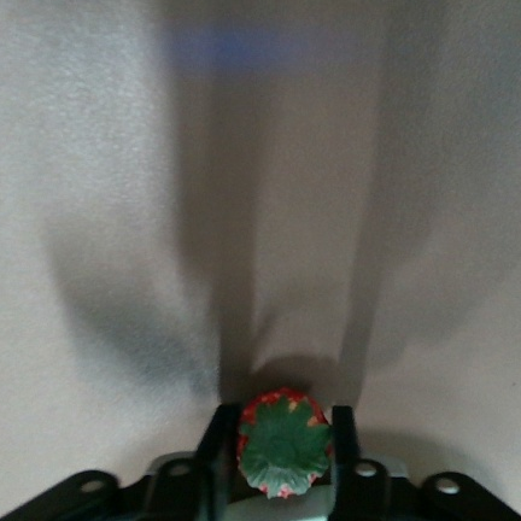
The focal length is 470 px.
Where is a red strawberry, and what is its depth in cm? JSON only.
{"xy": [282, 449], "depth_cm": 14.2}
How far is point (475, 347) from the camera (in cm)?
16.5
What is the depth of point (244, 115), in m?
0.12
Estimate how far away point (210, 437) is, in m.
0.14
